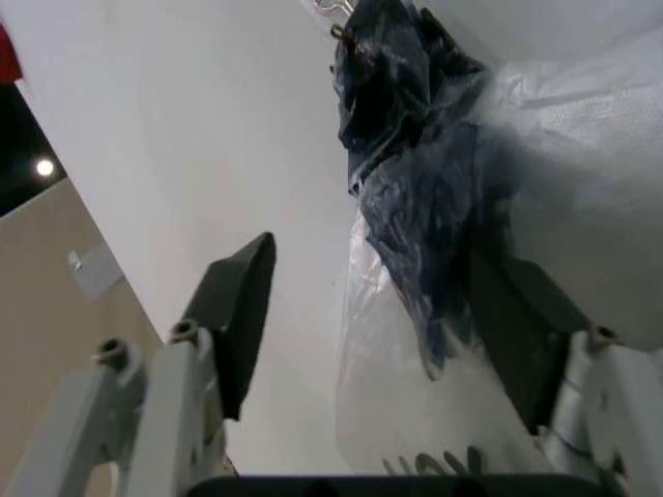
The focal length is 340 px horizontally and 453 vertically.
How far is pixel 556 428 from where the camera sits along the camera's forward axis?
78 mm

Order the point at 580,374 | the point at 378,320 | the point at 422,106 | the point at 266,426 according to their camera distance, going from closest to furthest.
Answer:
1. the point at 580,374
2. the point at 422,106
3. the point at 378,320
4. the point at 266,426

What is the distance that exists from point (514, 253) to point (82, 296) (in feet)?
6.864

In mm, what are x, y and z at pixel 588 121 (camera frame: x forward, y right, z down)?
(98, 77, -28)

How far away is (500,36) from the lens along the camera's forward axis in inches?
5.05

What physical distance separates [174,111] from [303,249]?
181 millimetres

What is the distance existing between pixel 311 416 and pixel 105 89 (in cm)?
41.5

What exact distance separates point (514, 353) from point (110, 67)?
1.592 feet

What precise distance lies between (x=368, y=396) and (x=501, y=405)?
0.094m

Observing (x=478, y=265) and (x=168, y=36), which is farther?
(x=168, y=36)

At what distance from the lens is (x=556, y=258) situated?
11.1cm

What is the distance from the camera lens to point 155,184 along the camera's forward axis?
0.444 metres

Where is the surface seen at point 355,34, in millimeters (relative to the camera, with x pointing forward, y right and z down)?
(143, 12, -69)

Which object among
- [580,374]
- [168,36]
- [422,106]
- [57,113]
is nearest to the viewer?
[580,374]

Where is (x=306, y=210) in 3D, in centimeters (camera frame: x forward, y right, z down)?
(25.1, -1.7, -2.2)

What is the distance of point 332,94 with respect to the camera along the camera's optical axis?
196 mm

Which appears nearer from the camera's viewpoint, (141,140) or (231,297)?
(231,297)

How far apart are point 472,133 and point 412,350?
0.295ft

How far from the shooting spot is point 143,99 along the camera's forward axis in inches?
14.73

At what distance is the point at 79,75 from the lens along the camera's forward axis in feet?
1.609

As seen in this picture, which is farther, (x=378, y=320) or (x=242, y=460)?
(x=242, y=460)

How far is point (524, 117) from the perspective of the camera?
111mm

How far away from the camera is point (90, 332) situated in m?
1.716
